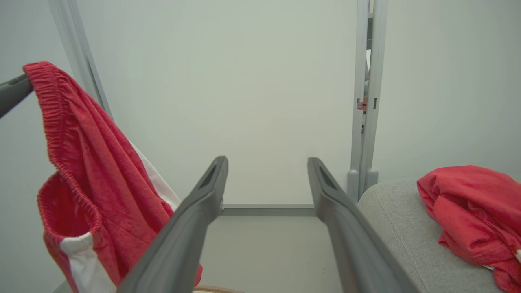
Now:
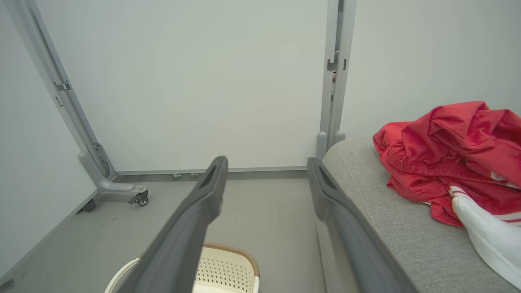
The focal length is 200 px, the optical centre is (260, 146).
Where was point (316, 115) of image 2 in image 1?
[346, 152]
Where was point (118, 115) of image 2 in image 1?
[152, 150]
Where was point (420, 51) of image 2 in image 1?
[456, 87]
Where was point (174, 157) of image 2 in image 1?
hidden
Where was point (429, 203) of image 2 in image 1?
[491, 268]
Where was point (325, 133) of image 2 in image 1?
[356, 171]
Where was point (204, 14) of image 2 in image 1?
[237, 60]
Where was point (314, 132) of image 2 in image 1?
[344, 169]
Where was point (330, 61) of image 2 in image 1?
[359, 100]
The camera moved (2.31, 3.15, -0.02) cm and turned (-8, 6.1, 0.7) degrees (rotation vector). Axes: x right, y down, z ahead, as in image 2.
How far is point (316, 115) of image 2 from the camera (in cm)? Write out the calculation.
Match in image 1: (346, 152)
Lens distortion: small
With the camera's turn undone = (346, 152) rotated by (8, -6.1, -0.7) degrees = (322, 123)
Disparity in y = 123 − 115 = 8 px, too small to triangulate
Estimated depth ≈ 74.8 cm
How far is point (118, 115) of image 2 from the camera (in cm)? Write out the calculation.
Match in image 1: (152, 150)
Lens distortion: small
With the camera's turn undone = (152, 150) rotated by (8, -6.1, -0.7) degrees = (122, 123)
Disparity in y = 123 − 115 = 8 px, too small to triangulate
Estimated depth ≈ 79.0 cm
